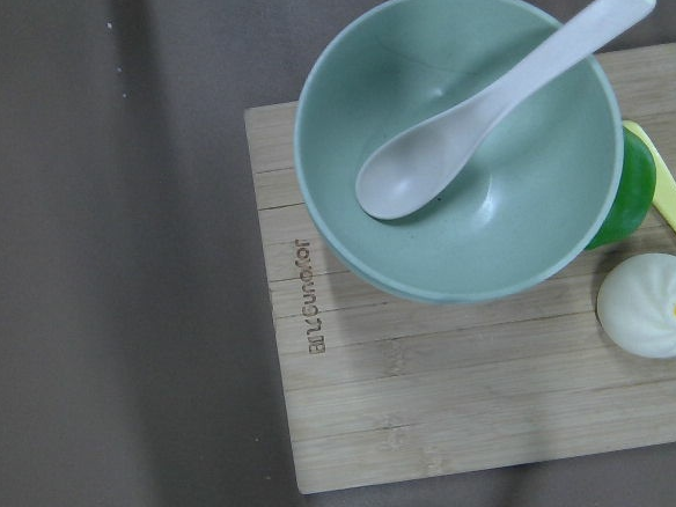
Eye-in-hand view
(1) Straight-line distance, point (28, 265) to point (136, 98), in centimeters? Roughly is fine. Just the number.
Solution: 13
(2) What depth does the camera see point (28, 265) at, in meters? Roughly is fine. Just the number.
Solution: 0.34
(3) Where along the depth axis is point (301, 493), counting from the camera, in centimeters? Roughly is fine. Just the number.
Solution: 33
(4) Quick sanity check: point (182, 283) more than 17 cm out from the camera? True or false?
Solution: True.
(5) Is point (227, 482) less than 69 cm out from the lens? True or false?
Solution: True.
